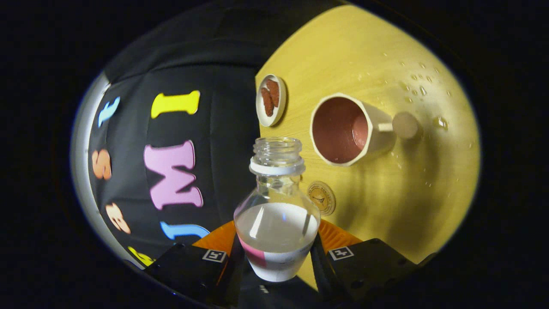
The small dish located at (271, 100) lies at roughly 421 mm from the camera.
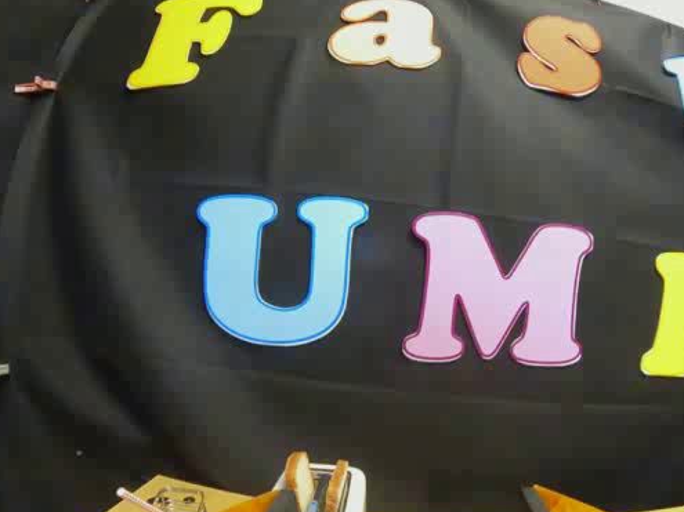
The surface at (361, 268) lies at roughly 795 mm from the camera.
